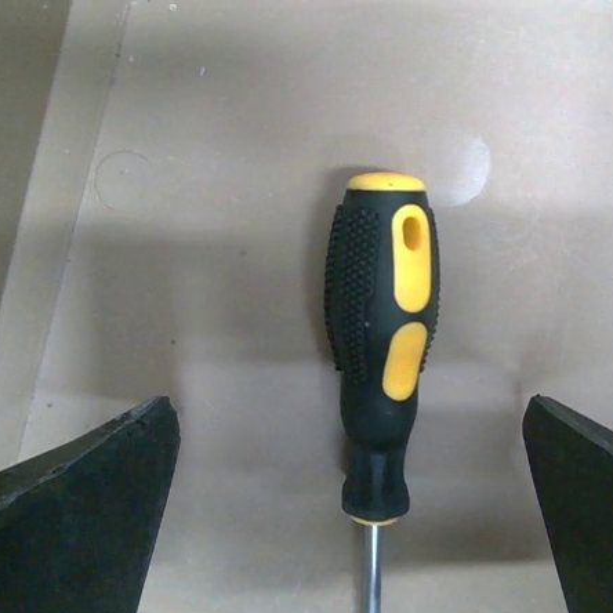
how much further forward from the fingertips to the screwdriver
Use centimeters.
1.7cm.
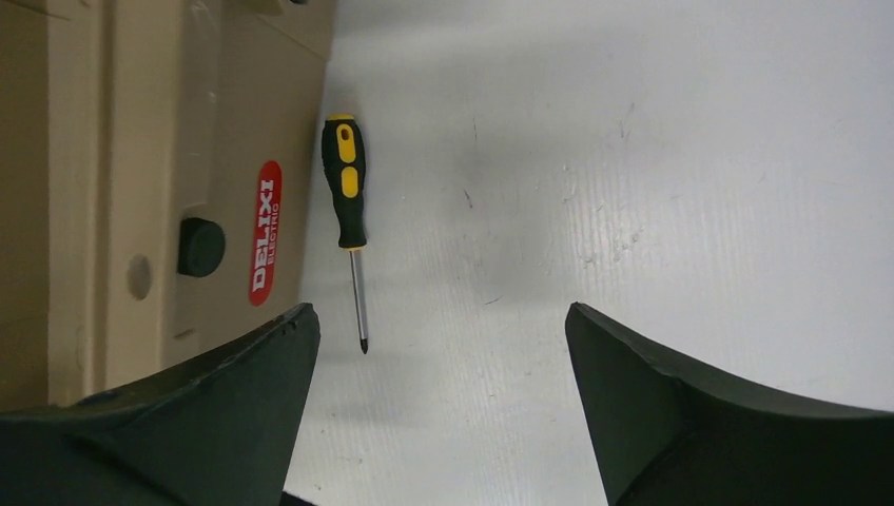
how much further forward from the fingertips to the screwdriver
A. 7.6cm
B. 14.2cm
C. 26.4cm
B
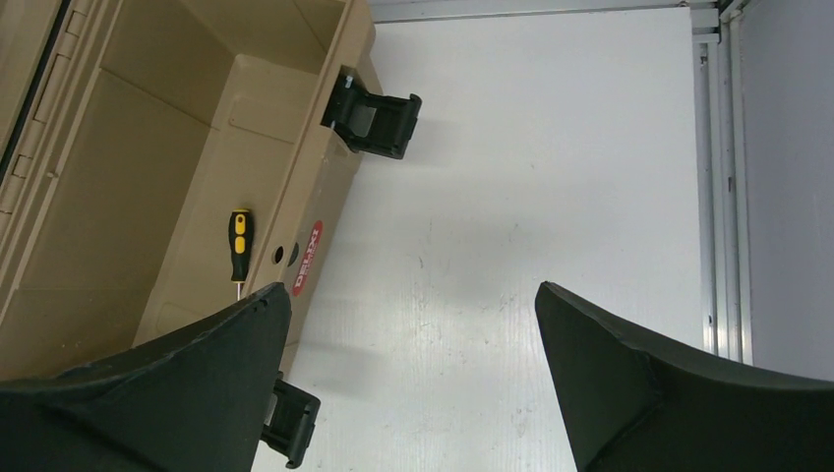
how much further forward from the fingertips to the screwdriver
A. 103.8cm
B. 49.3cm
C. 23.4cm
C
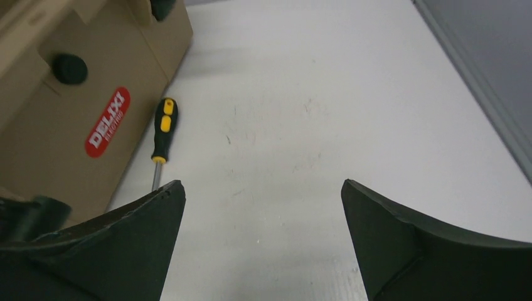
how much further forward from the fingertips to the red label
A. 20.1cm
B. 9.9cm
B
